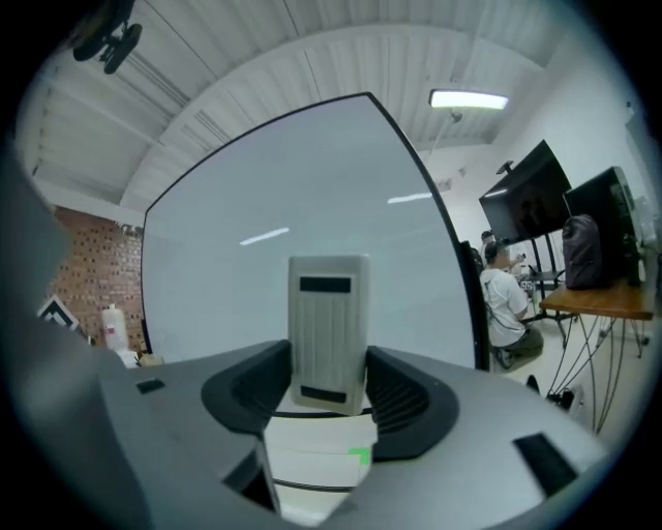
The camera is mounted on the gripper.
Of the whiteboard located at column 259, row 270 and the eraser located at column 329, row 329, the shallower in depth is the eraser.
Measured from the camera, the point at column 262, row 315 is 335 millimetres away.
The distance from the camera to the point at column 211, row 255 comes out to 380 millimetres.
